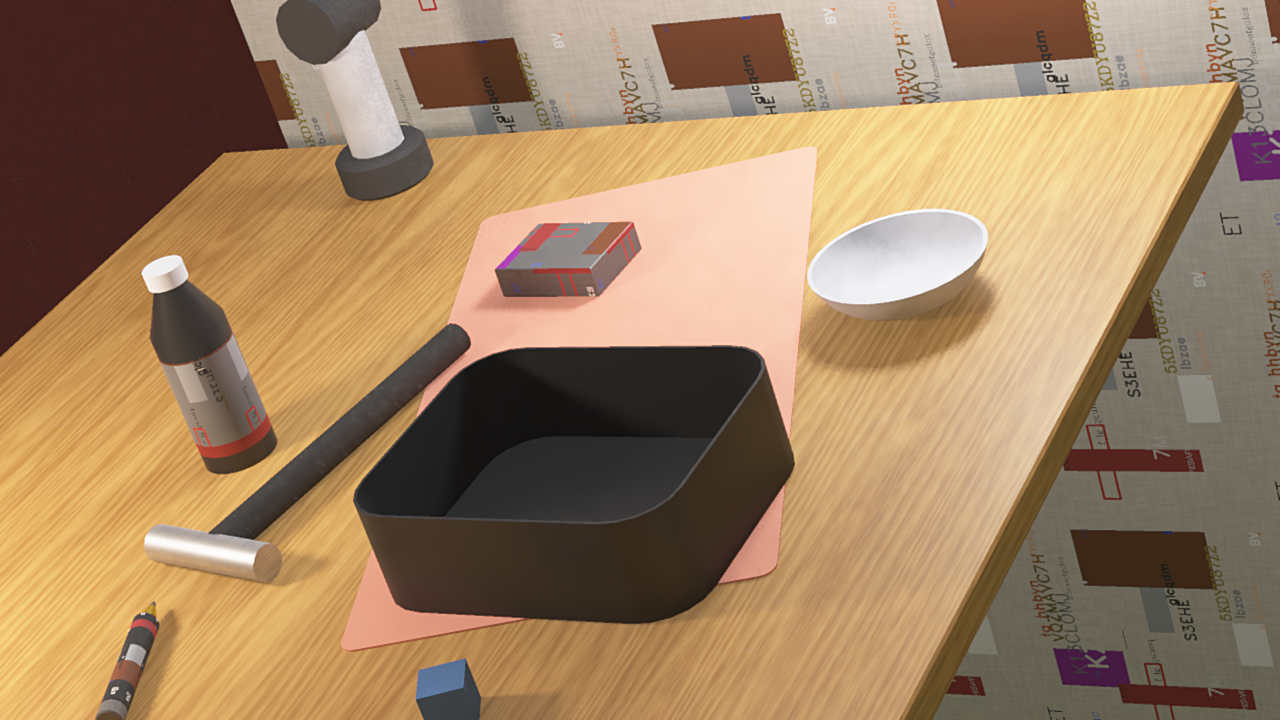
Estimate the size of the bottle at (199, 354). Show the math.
True size ≈ 16.8 cm
Edges: (158, 259), (248, 467)
Size in pixels = √((248 - 158)² + (467 - 259)²) = 227 px
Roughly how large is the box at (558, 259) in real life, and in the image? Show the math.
True size ≈ 10.2 cm
Edges: (502, 261), (632, 258)
Size in pixels = √((632 - 502)² + (261 - 258)²) = 130 px
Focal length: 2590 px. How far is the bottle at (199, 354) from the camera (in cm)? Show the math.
Depth = focal length · true size / size in pixels = 2590 · 16.8 / 227 = 191.7 cm
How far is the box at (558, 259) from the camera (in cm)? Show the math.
Depth = focal length · true size / size in pixels = 2590 · 10.2 / 130 = 203.2 cm
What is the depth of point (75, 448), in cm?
201.8
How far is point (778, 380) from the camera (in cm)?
178.9
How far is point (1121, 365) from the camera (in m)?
2.305
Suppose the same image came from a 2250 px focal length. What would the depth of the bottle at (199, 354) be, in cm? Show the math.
Depth = focal length · true size / size in pixels = 2250 · 16.8 / 227 = 166.5 cm
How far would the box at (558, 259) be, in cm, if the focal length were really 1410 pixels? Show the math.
Depth = focal length · true size / size in pixels = 1410 · 10.2 / 130 = 110.6 cm
